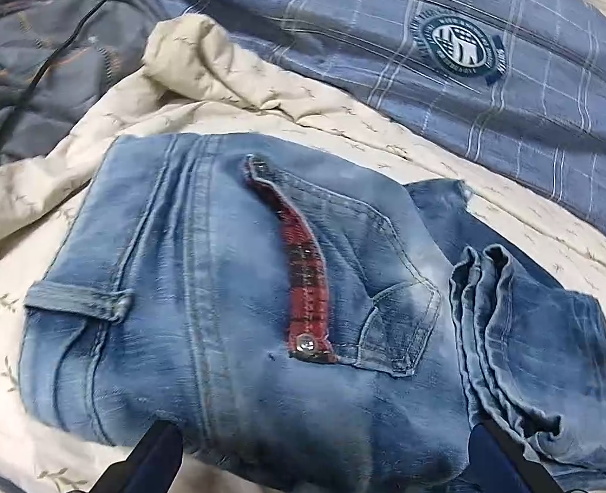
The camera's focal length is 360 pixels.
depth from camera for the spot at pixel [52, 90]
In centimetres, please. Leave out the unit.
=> 25
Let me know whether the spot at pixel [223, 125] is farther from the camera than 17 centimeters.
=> yes
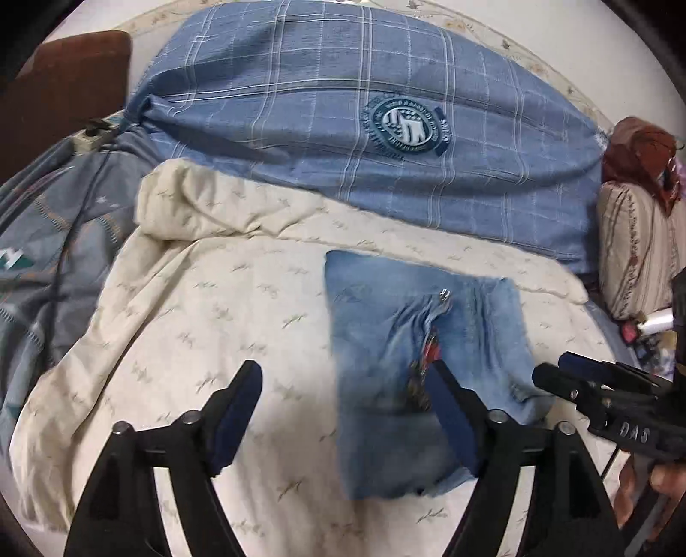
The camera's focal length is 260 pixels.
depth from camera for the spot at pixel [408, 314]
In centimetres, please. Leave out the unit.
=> 20
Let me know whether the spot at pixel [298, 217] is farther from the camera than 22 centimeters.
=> yes
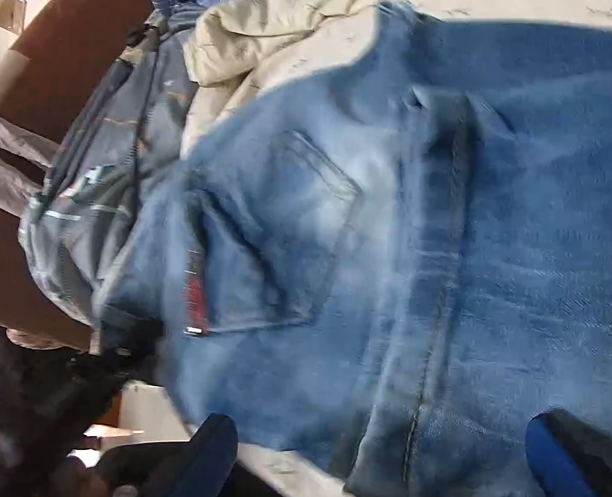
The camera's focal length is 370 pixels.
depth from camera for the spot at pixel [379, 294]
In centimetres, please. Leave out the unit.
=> 15
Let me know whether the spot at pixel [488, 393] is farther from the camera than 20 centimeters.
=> no
